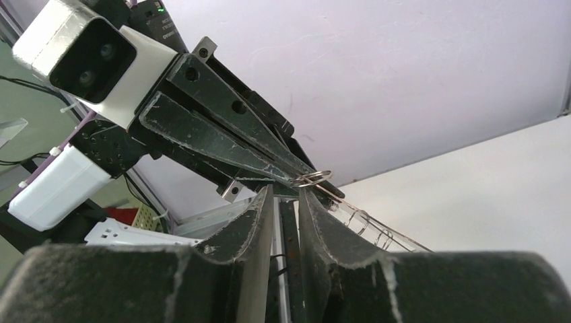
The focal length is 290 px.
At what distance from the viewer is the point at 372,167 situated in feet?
2.409

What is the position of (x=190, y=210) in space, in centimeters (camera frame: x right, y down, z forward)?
(-25.6, 12.8, 76.0)

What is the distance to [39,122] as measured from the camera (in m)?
0.555

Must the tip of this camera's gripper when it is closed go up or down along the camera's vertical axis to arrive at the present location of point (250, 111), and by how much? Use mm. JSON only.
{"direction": "up", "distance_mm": 47}

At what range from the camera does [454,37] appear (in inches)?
22.80

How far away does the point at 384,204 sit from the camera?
0.596 m

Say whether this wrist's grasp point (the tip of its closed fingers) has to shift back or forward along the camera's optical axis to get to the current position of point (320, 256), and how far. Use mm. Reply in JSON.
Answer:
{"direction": "back", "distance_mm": 81}

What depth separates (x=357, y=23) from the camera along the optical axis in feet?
1.812

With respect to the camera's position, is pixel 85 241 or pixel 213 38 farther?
pixel 213 38

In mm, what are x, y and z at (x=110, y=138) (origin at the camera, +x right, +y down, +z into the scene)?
(-168, -22, 273)

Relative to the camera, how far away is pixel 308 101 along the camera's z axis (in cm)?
63.0

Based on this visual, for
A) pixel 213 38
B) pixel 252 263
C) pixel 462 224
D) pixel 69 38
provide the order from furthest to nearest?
1. pixel 213 38
2. pixel 462 224
3. pixel 69 38
4. pixel 252 263

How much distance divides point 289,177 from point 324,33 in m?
0.472

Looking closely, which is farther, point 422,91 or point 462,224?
point 422,91

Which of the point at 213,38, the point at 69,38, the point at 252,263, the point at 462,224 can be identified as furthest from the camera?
the point at 213,38

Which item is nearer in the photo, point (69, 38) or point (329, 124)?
point (69, 38)

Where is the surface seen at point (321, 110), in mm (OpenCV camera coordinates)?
(74, -114, 643)

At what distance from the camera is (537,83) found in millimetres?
646

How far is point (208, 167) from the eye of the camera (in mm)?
207

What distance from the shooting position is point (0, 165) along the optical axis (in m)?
0.570

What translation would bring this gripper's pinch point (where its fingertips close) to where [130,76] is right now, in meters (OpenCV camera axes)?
(-0.086, -0.064, 0.011)

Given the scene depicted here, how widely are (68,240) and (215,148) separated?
14.16 inches

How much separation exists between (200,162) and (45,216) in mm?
297

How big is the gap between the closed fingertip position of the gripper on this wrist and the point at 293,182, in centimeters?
1.8

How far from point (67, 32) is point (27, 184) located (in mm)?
319

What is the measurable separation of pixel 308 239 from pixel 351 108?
0.589 meters

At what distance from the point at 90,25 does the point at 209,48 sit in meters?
0.068
